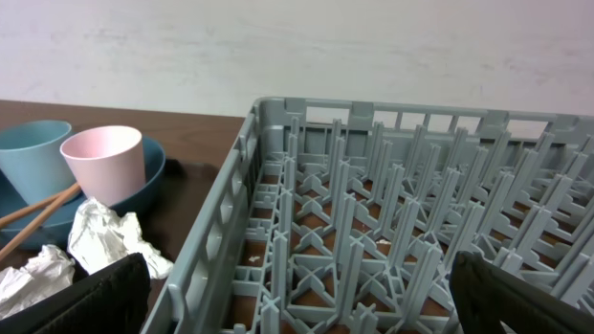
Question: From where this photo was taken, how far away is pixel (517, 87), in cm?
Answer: 54.9cm

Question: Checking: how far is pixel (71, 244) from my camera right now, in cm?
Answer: 26.5cm

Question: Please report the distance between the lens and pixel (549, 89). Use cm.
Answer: 54.7cm

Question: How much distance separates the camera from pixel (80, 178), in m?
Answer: 0.313m

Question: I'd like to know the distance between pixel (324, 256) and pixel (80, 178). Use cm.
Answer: 25.9cm

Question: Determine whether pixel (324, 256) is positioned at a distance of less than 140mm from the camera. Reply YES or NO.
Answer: NO

